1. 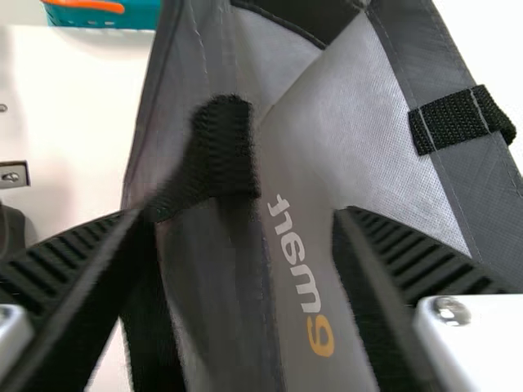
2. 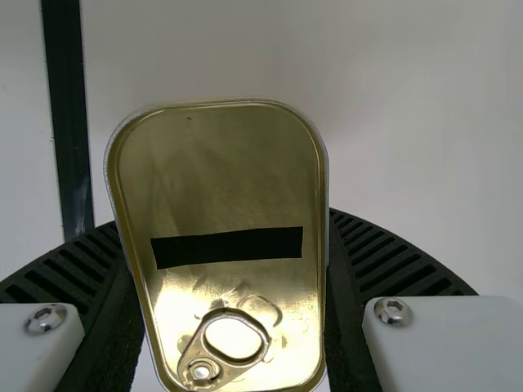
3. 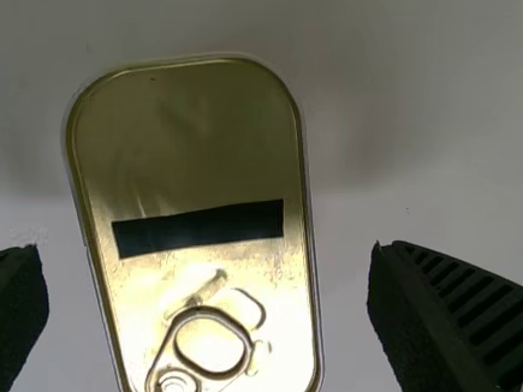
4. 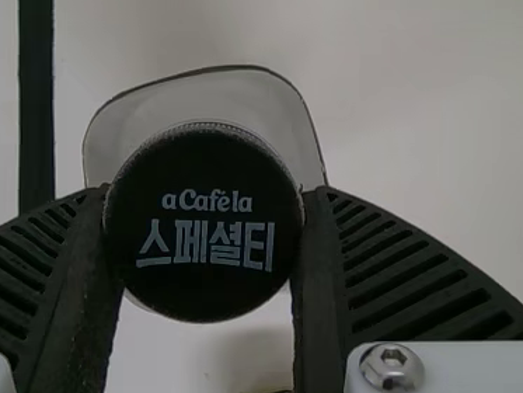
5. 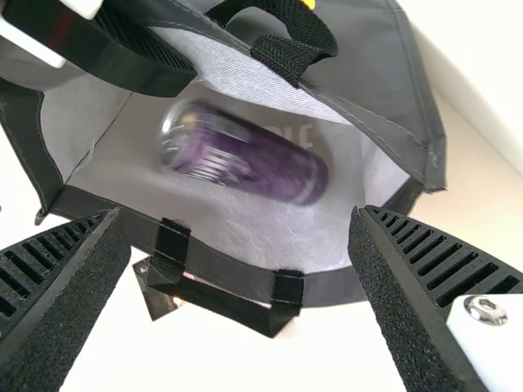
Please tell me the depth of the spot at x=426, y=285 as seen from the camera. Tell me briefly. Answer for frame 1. Maybe 7.6 centimeters.
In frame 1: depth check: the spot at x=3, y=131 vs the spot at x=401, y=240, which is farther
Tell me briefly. the spot at x=3, y=131
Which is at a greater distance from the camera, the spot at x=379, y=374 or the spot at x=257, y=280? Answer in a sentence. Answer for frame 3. That's the spot at x=379, y=374.
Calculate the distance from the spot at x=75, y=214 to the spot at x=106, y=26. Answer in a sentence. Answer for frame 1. They're about 33.2 centimeters apart.
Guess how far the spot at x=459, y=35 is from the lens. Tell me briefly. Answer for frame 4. About 31.5 centimeters from the camera.
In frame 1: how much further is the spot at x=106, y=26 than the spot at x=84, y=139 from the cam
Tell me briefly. Approximately 7.3 centimeters.
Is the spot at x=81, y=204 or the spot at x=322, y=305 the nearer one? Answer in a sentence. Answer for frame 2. The spot at x=322, y=305 is nearer.
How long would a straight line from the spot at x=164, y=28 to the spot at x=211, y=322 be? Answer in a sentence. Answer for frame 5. I get 28.2 centimeters.
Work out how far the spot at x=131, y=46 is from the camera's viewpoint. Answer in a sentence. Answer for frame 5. It's 15.2 centimeters away.
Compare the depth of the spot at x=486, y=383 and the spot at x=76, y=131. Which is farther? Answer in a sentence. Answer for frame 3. The more distant is the spot at x=76, y=131.
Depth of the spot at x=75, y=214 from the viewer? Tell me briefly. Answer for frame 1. Roughly 43.1 centimeters.
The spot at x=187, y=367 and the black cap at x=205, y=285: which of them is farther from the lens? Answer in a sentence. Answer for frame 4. The spot at x=187, y=367 is further away.
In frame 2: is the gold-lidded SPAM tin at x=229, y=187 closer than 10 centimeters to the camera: Yes.
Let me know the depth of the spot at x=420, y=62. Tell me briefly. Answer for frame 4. 31.4 centimeters, roughly.
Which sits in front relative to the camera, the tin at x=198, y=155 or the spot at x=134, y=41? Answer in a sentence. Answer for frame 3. The tin at x=198, y=155 is closer.
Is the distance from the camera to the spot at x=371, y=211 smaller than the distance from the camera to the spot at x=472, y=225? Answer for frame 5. Yes.
